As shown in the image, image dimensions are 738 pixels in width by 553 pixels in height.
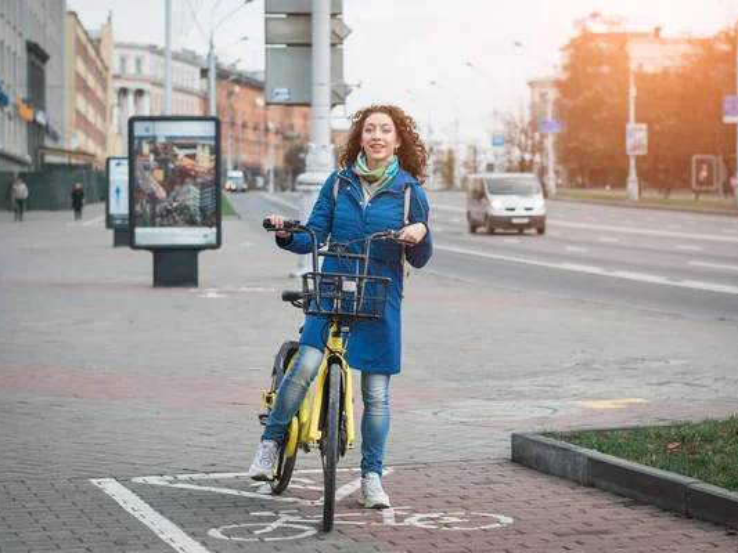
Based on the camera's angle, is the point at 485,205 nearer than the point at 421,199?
No

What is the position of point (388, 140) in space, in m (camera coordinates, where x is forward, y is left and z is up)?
(6.98, -0.09, 0.61)

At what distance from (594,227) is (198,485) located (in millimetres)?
44195

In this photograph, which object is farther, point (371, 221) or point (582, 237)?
point (582, 237)

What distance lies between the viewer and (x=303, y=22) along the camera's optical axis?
859 inches

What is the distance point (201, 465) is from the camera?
318 inches

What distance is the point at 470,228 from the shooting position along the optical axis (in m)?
49.9

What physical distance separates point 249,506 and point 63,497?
89cm

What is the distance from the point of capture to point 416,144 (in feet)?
23.4

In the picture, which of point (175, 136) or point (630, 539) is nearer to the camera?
point (630, 539)

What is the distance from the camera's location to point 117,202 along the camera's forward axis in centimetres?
3551

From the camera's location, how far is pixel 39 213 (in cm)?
7006

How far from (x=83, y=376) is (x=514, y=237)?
112 feet

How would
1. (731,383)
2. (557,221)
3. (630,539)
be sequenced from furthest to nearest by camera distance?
(557,221) → (731,383) → (630,539)

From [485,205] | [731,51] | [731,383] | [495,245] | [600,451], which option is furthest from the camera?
[731,51]

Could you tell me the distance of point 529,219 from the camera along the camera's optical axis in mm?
46414

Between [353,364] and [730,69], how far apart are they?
7220 centimetres

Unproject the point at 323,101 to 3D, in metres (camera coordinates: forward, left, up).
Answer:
(21.49, 0.63, 2.43)

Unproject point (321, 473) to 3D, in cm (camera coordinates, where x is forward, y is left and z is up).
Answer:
(793, 24, -101)

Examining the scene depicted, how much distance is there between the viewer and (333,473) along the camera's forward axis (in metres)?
6.38

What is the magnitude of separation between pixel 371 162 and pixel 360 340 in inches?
32.2

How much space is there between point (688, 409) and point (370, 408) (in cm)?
378

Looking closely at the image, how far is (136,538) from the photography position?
6.26 meters
